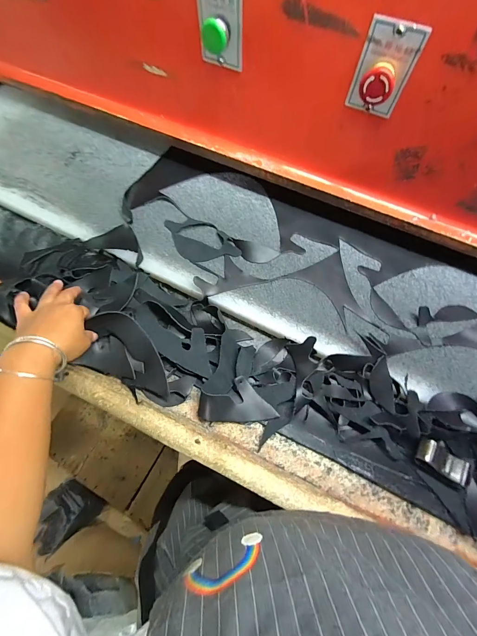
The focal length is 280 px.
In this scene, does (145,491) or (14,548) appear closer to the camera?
(14,548)

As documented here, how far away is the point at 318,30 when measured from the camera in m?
0.33

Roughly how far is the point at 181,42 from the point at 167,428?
0.56 metres

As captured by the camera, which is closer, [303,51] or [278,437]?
[303,51]

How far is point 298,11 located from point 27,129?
1.989ft

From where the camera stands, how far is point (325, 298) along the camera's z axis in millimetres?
500

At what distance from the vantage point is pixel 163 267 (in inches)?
20.47

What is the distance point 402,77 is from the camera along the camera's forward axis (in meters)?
0.33

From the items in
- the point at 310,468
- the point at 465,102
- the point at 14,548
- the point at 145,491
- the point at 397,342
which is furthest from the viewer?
the point at 145,491

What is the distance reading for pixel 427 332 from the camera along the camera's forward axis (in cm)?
47.6

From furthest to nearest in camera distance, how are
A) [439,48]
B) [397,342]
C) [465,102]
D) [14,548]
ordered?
1. [397,342]
2. [465,102]
3. [439,48]
4. [14,548]

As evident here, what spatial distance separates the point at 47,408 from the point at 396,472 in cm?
48.5

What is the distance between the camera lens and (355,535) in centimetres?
23.8

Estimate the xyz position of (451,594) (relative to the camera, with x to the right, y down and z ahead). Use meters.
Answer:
(0.143, 0.185, 0.189)

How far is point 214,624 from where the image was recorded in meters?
0.17

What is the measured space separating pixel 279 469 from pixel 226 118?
1.882 ft

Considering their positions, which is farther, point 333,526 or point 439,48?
point 439,48

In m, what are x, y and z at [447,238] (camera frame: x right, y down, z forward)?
(0.342, -0.129, 0.461)

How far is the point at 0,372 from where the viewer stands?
305mm

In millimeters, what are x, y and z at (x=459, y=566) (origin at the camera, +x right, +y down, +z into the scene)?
(163, 183, 208)

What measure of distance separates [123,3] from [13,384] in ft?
1.70

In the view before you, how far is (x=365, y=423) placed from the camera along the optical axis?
17.17 inches

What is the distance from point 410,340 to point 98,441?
1.29m
